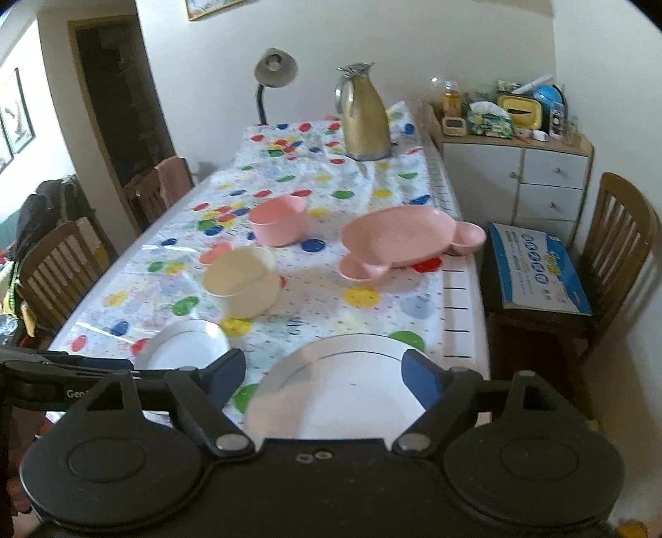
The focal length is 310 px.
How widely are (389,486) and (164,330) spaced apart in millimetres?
450

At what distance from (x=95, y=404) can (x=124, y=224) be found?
266.0 centimetres

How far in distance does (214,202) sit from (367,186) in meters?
0.416

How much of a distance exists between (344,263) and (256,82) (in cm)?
113.8

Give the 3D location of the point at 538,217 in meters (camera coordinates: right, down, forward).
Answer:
(0.802, -0.242, 0.936)

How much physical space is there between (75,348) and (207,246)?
1.152 feet

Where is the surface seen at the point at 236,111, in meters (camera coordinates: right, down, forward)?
(-0.411, -0.789, 1.231)

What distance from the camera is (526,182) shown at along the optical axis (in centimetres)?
87.2

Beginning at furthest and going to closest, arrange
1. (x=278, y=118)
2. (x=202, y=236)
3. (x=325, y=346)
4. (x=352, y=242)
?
(x=278, y=118)
(x=202, y=236)
(x=352, y=242)
(x=325, y=346)

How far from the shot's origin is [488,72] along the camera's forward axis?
2.960ft

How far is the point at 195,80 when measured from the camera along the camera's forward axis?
3.750ft

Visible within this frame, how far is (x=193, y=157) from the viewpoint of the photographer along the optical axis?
4.691 feet

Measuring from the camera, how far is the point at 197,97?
1.202m

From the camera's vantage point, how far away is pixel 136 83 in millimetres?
2320

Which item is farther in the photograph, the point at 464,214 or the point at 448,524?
the point at 464,214

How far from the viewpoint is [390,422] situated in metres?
0.274

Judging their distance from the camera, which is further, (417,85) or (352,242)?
(417,85)

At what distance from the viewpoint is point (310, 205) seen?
66.7 centimetres

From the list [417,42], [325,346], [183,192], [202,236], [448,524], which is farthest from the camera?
[183,192]

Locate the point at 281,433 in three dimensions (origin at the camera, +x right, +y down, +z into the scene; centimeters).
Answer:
(-4.2, 14.8, 27.4)

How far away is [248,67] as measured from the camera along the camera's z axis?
1083mm

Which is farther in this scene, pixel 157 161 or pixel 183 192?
pixel 157 161

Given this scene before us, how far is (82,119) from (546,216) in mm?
2869
